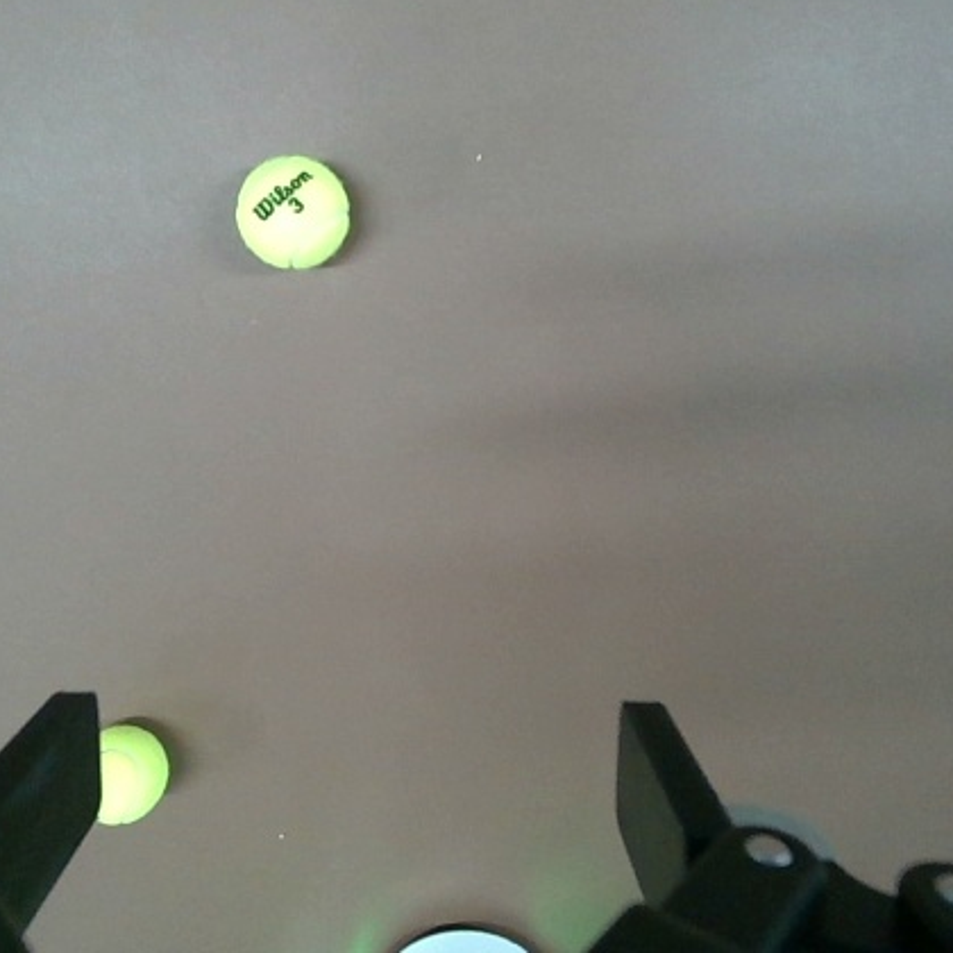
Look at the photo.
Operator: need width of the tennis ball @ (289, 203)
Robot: 2.6 inches
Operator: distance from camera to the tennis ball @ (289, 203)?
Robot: 20.3 inches
